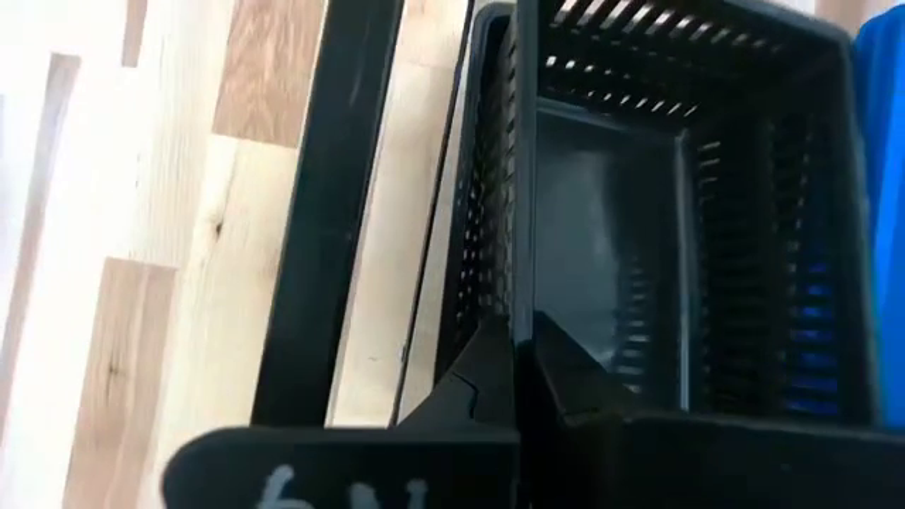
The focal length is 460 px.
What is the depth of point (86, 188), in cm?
23.8
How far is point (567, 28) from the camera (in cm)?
15.3
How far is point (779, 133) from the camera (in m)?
0.160
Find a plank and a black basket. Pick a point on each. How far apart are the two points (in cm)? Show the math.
Plank: pixel (115, 429), depth: about 24.0 cm
Black basket: pixel (658, 212), depth: about 19.7 cm
Difference in the image plane: about 29.1 cm
Depth difference = 24.0 - 19.7 = 4.3 cm
Straight-line distance = sqrt(difference in the image plane^2 + depth difference^2) = sqrt(29.1^2 + 4.3^2) = 29.4 cm
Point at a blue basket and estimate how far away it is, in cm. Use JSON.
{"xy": [881, 37], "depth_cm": 13.8}
